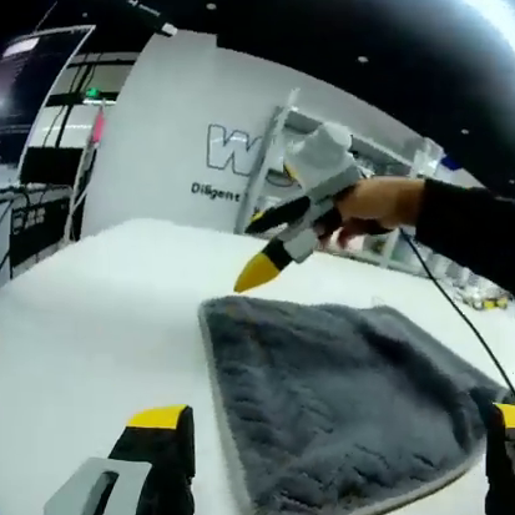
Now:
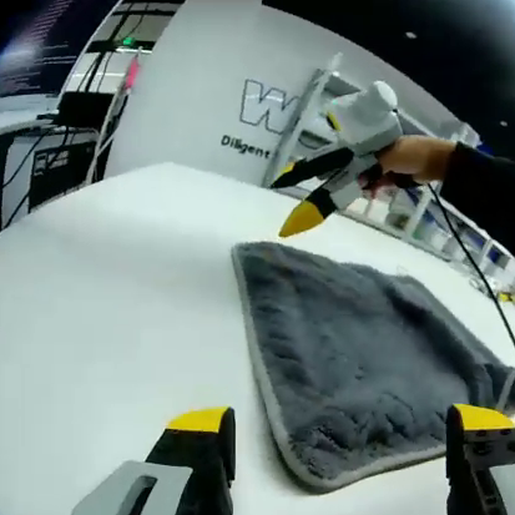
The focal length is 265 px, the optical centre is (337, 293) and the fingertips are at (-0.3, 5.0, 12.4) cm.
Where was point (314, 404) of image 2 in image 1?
[279, 466]
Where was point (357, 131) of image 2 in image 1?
[311, 176]
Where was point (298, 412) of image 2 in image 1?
[263, 475]
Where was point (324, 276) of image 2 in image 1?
[292, 324]
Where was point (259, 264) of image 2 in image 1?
[225, 322]
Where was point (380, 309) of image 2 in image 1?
[354, 350]
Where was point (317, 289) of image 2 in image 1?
[285, 340]
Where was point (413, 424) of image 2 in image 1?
[388, 471]
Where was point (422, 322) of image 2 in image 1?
[399, 355]
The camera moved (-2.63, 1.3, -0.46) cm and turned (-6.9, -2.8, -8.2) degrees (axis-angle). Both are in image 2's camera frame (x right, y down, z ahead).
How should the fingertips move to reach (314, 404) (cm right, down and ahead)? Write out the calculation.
In image 1: (279, 466)
Lens distortion: too large to triangulate
Depth by eye ≈ 14.6 cm
Right of the camera ≈ -1.4 cm
Down from the camera ≈ 6.5 cm
From the fingertips = (right, down, depth) − fingertips = (-1.4, 6.5, 14.6) − (-0.3, 5.0, 12.4) = (-1.1, 1.5, 2.2) cm
Between the fingers? no
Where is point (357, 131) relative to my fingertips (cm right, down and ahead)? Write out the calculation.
In image 1: (311, 176)
Lens distortion: too large to triangulate
Depth by eye ≈ 25.3 cm
Right of the camera ≈ 2.1 cm
Down from the camera ≈ -17.9 cm
From the fingertips = (right, down, depth) − fingertips = (2.1, -17.9, 25.3) − (-0.3, 5.0, 12.4) = (2.4, -22.9, 12.9) cm
Between the fingers? no
